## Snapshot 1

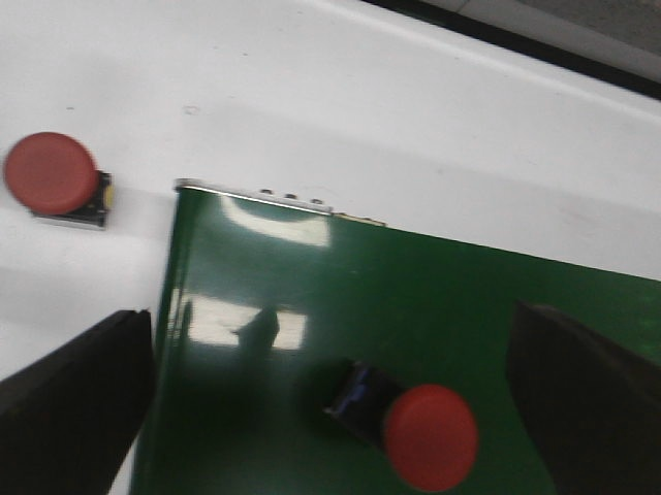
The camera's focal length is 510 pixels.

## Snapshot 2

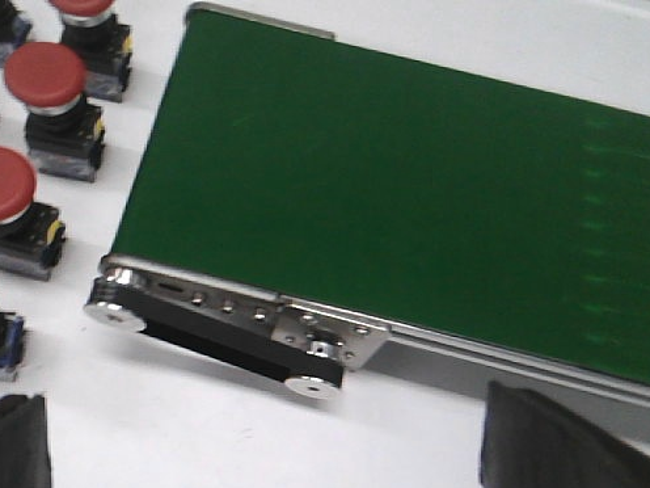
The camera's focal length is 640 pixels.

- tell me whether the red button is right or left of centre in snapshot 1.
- left
